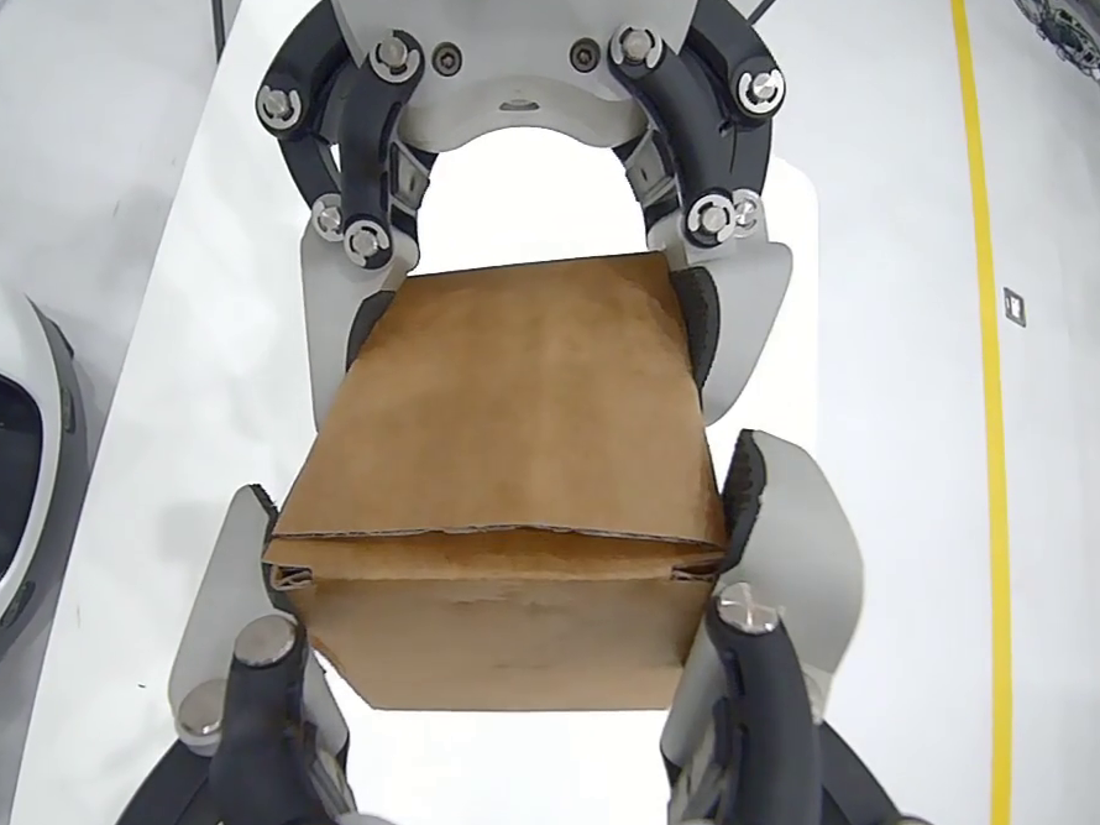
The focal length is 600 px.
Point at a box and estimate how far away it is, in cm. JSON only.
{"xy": [501, 525], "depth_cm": 9.9}
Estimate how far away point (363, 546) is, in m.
0.103
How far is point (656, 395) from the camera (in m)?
0.115
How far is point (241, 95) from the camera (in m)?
0.430
